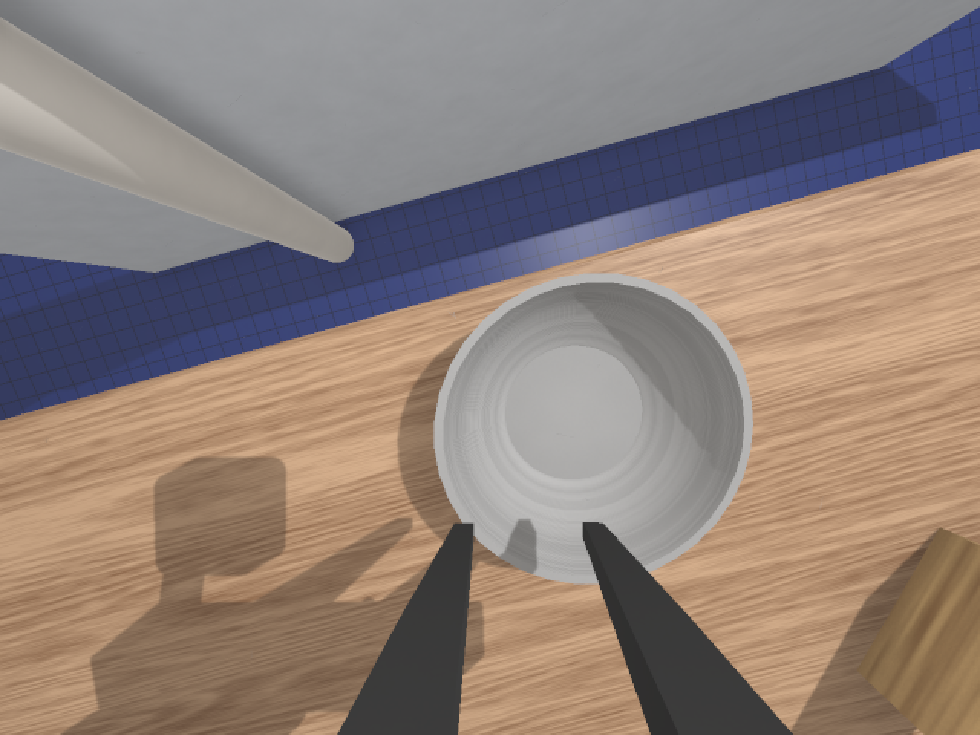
Could you work out how far sideways the hand must move to line up with the bowl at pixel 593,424?
A: right by 31 mm
B: left by 31 mm

A: right by 31 mm

How far must I push the gripper forward so the fingertips line up with the bowl?
A: 48 mm
B: 29 mm
C: 18 mm

A: 48 mm

Which way, and how far, should the hand shift sideways to be centered on the spot at pixel 568,685?
A: right by 24 mm
B: left by 24 mm

A: right by 24 mm

Which lies nearer to the arm's fingertips, the spot at pixel 870,418 or the spot at pixel 86,552?
A: the spot at pixel 86,552
B: the spot at pixel 870,418

B: the spot at pixel 870,418

My hand camera: how far up or down to the spot at pixel 568,685 from my aim?
A: down by 106 mm
B: up by 106 mm

A: down by 106 mm

What's the depth to the spot at pixel 568,685?
A: 370 mm
B: 192 mm

B: 192 mm

